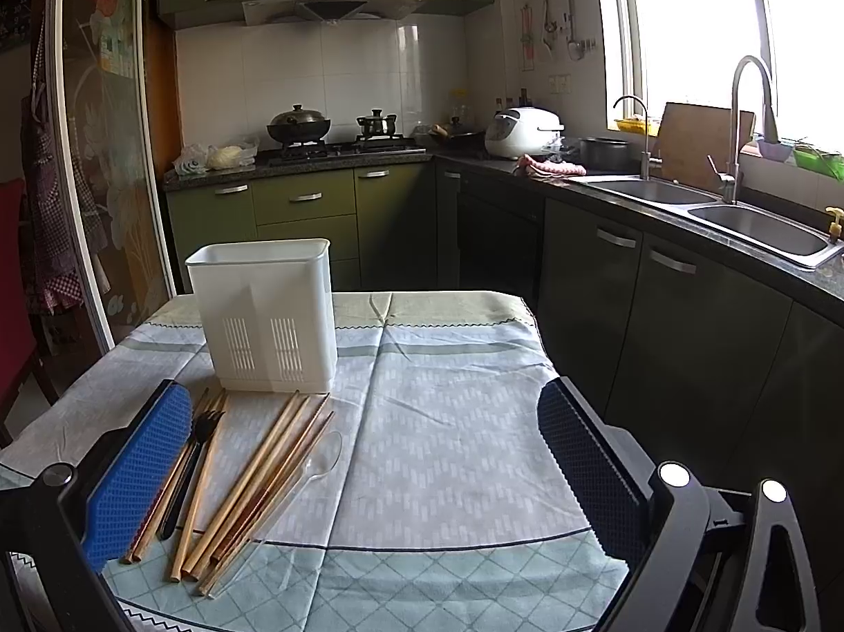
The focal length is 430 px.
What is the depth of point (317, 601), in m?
0.221
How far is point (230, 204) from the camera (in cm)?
186.2
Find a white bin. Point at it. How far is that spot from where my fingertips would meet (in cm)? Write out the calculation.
Where the fingertips would meet: pixel (362, 386), depth: about 12.9 cm
White bin: pixel (264, 297), depth: about 40.9 cm
Ahead = object depth - fingertip depth = 40.9 - 12.9 = 28.0 cm
Right of the fingertips: about -9.3 cm
Down from the fingertips: about -0.9 cm
Straight-line distance = sqrt(ahead^2 + right^2 + down^2) = sqrt(28.0^2 + (-9.3)^2 + (-0.9)^2) = 29.5 cm
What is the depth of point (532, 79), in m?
1.870
